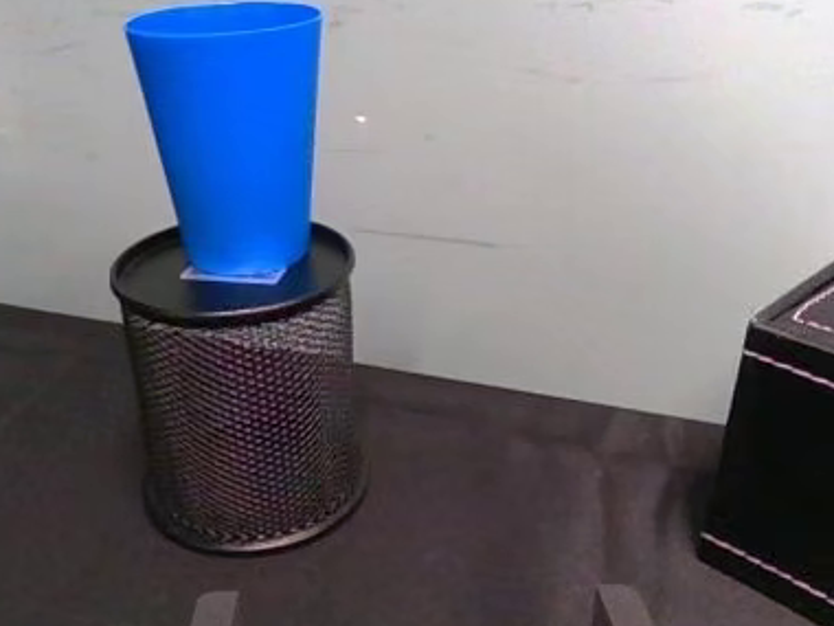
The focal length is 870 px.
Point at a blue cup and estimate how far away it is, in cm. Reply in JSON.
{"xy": [229, 130], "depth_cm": 26.5}
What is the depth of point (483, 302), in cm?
68.7
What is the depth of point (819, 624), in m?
0.272
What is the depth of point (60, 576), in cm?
30.6
